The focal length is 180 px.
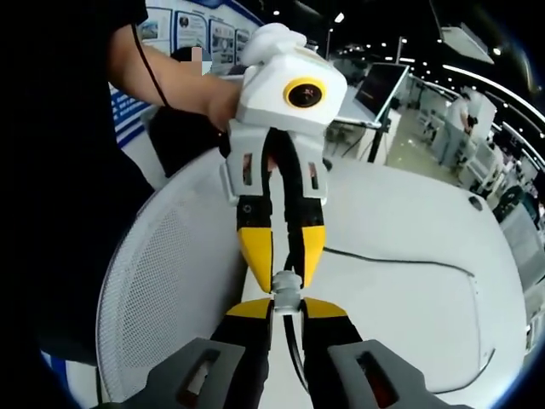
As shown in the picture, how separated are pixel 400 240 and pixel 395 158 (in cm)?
253.3

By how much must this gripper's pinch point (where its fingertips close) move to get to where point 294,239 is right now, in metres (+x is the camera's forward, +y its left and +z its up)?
(0.015, -0.007, 0.040)

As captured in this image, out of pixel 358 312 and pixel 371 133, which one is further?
pixel 371 133

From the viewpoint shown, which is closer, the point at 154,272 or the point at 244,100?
the point at 244,100

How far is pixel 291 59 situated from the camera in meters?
0.078

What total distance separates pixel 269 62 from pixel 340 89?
0.051 meters

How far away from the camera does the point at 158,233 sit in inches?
8.29

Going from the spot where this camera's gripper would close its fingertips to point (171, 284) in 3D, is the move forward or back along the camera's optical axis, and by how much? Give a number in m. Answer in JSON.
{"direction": "forward", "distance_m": 0.086}

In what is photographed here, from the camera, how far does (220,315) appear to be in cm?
25.3

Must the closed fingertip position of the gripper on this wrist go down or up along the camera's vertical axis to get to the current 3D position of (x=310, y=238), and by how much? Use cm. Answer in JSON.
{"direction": "up", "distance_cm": 4.2}

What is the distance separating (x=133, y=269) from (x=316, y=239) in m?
0.220

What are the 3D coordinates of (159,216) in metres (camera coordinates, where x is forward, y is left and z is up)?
(0.214, 0.170, -0.007)

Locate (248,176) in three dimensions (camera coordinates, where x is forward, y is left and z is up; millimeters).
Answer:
(126, 23, 25)

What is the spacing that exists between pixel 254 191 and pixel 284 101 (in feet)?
0.216

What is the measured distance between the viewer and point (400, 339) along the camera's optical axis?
203 millimetres

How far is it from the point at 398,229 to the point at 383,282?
0.522 ft

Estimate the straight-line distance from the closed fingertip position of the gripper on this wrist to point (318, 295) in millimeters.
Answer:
180

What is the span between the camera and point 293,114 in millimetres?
118

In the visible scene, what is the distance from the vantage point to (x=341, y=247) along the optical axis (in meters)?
0.343

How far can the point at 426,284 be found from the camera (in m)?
0.271

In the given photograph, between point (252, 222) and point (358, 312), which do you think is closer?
point (252, 222)

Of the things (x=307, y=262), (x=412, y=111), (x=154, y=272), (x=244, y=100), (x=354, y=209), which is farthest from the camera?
(x=412, y=111)

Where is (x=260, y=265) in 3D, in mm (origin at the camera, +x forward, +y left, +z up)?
(117, 14, -36)

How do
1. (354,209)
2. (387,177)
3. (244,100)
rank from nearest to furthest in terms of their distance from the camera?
1. (244,100)
2. (354,209)
3. (387,177)

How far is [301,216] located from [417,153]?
3.560 m

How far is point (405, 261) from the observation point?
0.315 metres

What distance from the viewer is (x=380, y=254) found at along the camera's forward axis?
1.083ft
